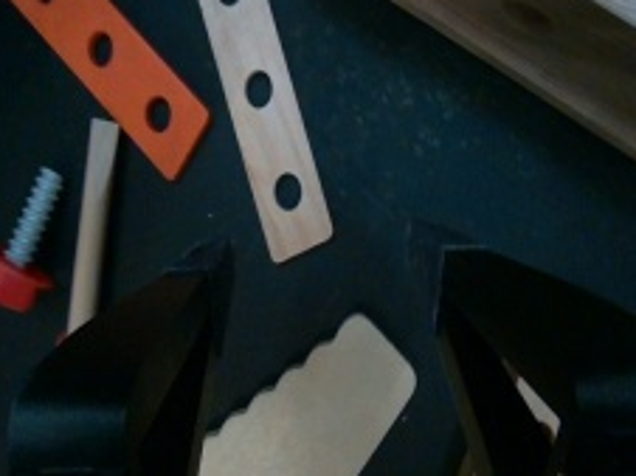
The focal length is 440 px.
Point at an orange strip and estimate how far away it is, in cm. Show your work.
Pixel: (119, 69)
Edge pixels: (77, 72), (130, 26)
Size in pixels = √((130 − 77)² + (72 − 26)²) = 70 px
Physical size ≈ 3.0 cm
Depth = focal length × physical size ÷ size in pixels = 440 × 3.0 ÷ 70 = 18.9 cm
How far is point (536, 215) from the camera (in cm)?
18.0
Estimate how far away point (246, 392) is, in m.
0.200
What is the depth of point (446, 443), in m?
0.188
